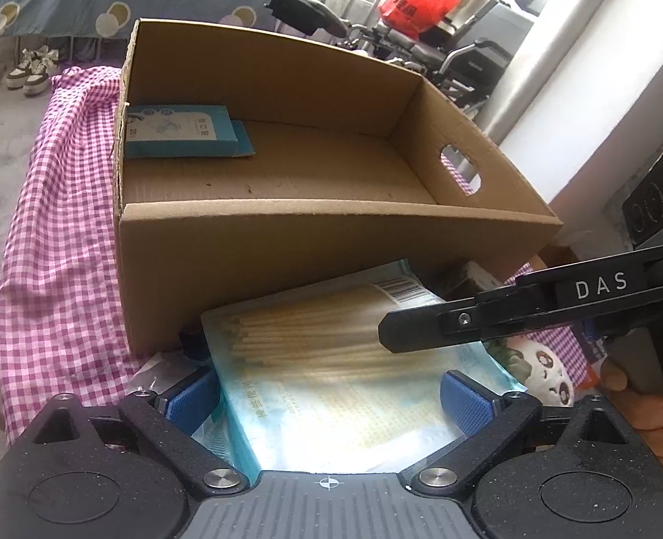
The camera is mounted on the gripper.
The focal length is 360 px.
Along the camera's viewing axis, the spot at <229, 265> is 160 millimetres out.
The estimated depth of the spot at <73, 267> from the camera is 203 millimetres.
In camera coordinates, the pink checked cloth at pixel <63, 258> has a depth of 206 millimetres.
The pink checked cloth at pixel <63, 258> lies at a distance from the open cardboard box at pixel <329, 240> of about 191 millimetres.
